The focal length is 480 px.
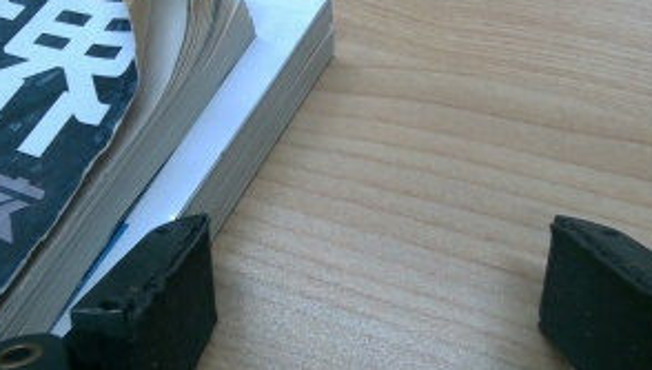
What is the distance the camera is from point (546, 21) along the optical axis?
0.147 m

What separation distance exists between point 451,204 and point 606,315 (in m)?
0.051

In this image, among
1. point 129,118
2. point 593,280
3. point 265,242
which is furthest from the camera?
point 265,242

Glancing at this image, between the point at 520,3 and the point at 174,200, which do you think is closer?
the point at 174,200

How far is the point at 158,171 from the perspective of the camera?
10.0cm

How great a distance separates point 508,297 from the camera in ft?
0.341

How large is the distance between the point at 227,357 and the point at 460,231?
0.195 feet

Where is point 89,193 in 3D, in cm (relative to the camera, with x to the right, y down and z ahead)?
(-4.2, 0.2, 8.6)

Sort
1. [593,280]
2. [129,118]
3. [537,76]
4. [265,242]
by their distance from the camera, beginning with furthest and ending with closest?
[537,76] → [265,242] → [129,118] → [593,280]

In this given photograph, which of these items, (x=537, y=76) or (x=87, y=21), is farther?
(x=537, y=76)

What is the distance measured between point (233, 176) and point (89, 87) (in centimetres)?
3.4

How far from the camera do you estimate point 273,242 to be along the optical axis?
0.113 metres

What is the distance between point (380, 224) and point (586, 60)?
0.263 feet

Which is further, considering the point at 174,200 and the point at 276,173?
the point at 276,173

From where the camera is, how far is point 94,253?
0.089m

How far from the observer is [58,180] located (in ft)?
0.286

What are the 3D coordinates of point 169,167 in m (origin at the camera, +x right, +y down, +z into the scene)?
(-0.032, -0.004, 0.101)

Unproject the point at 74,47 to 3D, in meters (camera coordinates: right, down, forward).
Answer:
(-0.053, -0.029, 0.105)

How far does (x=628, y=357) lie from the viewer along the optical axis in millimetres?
65

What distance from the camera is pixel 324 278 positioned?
10.8 cm

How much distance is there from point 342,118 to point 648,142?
0.080 m

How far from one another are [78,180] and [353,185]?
0.199ft

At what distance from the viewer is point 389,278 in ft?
0.352
